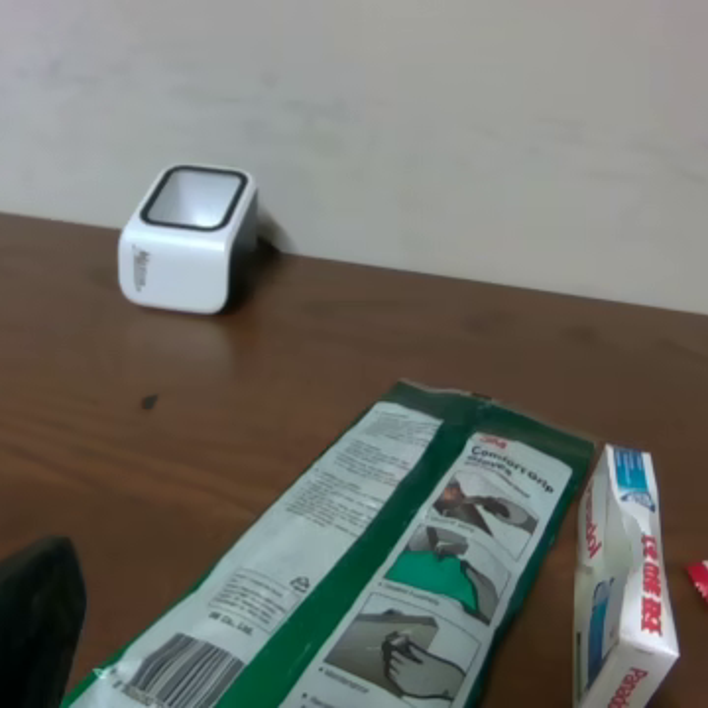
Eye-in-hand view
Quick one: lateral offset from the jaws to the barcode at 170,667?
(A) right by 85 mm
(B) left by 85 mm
B
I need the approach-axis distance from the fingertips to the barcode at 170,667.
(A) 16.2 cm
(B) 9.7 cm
B
